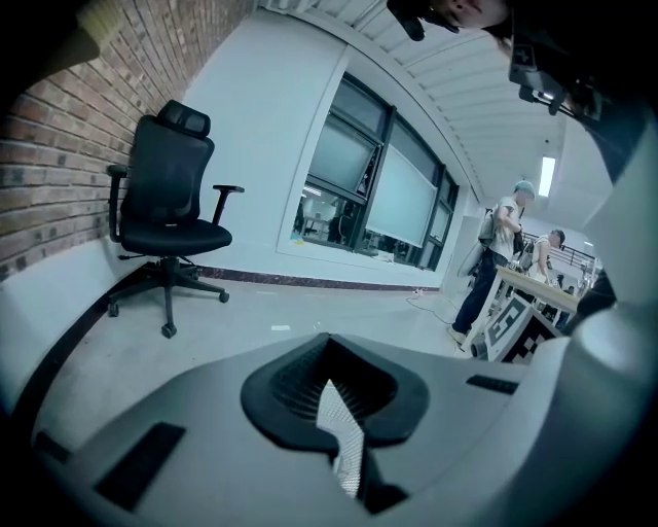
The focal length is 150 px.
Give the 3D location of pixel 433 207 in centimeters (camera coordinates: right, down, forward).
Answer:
(214.0, -108.0, 268.0)

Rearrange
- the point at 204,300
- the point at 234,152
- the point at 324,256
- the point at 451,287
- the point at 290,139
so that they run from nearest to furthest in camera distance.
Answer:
the point at 204,300 < the point at 234,152 < the point at 290,139 < the point at 324,256 < the point at 451,287

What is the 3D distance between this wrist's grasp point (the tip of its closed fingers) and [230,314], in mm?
925

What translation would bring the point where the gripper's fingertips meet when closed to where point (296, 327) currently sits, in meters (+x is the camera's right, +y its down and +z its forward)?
(-0.192, 0.354, 0.783)

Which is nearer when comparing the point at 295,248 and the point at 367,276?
the point at 295,248

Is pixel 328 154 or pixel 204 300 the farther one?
pixel 328 154

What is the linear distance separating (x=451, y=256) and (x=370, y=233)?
2.64 metres

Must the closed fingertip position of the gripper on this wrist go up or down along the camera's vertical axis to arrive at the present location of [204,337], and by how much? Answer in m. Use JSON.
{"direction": "down", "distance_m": 0.304}

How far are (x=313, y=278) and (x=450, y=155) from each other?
3376 millimetres

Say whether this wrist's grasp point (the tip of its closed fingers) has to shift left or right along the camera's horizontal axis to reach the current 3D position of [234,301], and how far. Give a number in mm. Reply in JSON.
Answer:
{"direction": "left", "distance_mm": 619}

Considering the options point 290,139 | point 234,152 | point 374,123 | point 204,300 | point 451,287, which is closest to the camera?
point 204,300

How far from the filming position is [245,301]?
0.97m

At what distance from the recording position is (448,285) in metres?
3.22

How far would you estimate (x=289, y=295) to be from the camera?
4.067ft

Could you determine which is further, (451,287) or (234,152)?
(451,287)

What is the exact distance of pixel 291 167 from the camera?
112.0 cm

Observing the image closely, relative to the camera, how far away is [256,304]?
0.98 meters

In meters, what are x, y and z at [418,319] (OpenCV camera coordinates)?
(0.996, 0.636, 1.482)

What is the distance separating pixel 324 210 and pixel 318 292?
0.97m

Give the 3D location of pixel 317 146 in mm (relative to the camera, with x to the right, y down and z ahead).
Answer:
(-108, -1266, 1491)

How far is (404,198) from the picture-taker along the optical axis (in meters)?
2.26

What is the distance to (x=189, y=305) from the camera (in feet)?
2.33

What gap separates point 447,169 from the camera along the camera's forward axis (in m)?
2.59

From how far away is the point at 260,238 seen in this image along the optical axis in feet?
3.90

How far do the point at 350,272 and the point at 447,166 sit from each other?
3226 mm

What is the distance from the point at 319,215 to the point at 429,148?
253.6cm

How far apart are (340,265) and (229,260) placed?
3.432 ft
